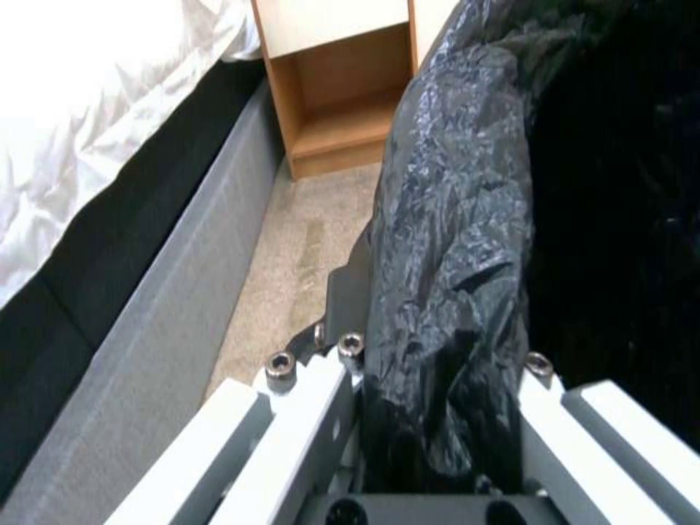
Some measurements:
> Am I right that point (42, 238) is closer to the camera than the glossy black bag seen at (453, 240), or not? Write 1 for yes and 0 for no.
0
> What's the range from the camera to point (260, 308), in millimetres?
It's roughly 757 millimetres from the lens.
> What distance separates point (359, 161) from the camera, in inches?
41.9 inches.
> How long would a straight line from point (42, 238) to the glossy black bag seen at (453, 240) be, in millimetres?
424 millimetres
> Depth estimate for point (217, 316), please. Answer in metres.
0.693 metres.
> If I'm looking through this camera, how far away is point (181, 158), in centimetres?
Maybe 68.5 centimetres.
